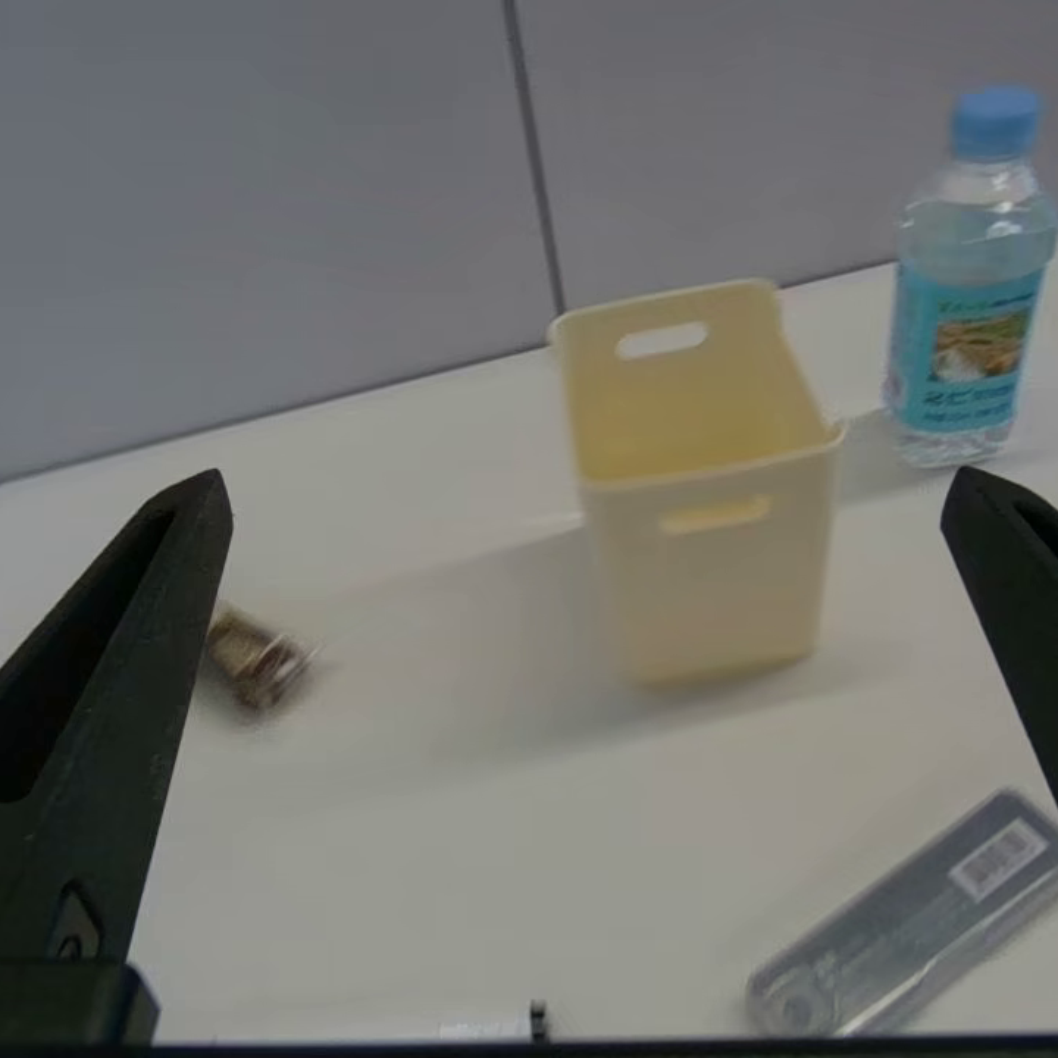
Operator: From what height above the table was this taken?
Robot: 34.5 cm
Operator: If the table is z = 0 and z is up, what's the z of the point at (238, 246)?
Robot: 11.7 cm
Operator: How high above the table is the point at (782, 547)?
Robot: 7.7 cm
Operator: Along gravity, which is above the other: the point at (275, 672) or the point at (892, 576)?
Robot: The point at (275, 672)
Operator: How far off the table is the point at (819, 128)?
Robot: 10.1 cm
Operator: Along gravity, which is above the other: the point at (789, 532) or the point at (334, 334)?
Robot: The point at (789, 532)
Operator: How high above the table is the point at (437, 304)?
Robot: 4.8 cm
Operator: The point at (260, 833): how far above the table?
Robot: 0.0 cm
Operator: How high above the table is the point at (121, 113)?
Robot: 20.1 cm
